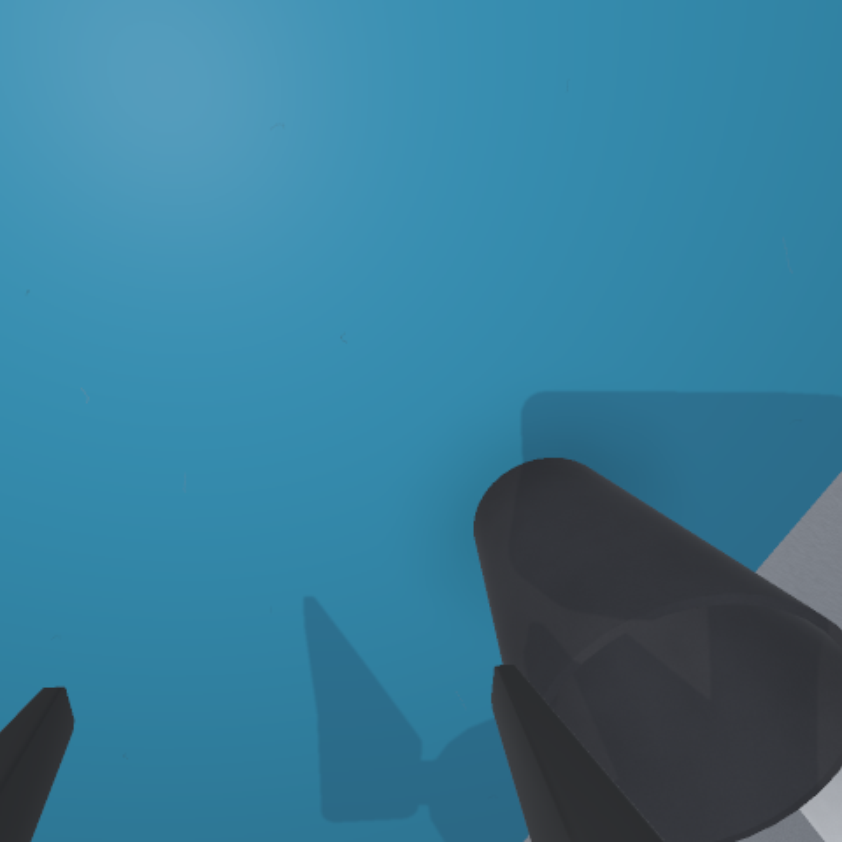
> The cup sideways from the fingers: how far in centimetres?
13.2 centimeters to the right
> Point (520, 51) sideways from the fingers: how far in centimetres?
7.9 centimeters to the right
> Point (111, 513) sideways from the fingers: how far in centimetres?
8.4 centimeters to the left
